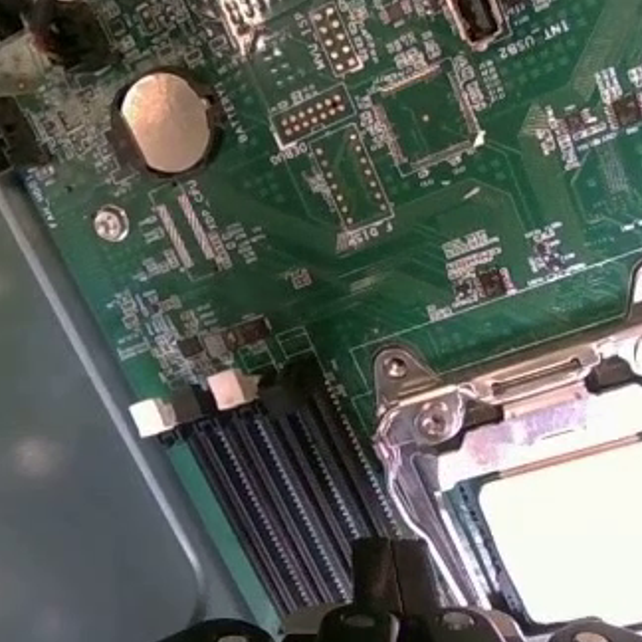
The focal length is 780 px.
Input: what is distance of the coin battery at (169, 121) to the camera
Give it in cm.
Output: 15.8
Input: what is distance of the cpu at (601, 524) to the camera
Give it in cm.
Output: 16.2
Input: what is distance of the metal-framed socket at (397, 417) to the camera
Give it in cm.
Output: 17.0
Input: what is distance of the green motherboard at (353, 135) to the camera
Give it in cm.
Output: 15.5
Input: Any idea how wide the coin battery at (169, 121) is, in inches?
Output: 0.9
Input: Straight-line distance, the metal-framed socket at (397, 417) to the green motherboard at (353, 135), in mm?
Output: 60
